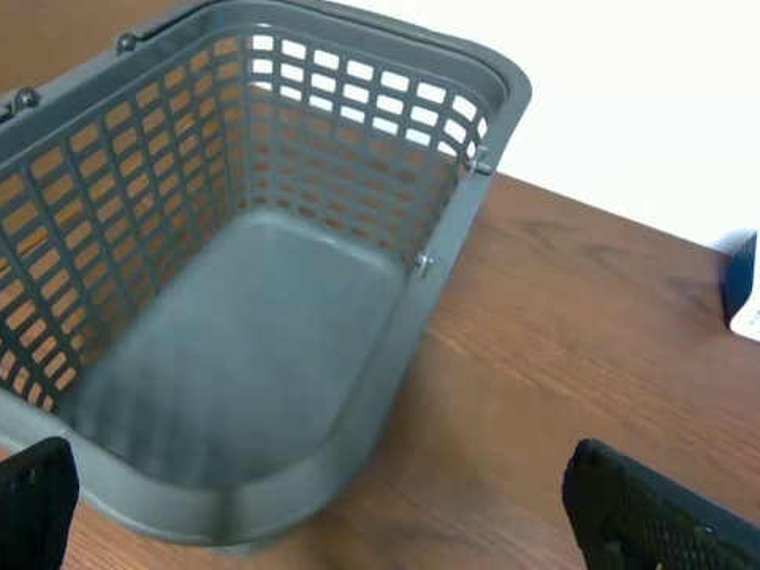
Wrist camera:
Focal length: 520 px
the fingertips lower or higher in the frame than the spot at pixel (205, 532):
higher
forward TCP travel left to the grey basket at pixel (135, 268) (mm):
382
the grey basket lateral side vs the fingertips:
left
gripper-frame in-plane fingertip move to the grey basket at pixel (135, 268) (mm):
176 left; 132 down
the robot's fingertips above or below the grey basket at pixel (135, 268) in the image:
below
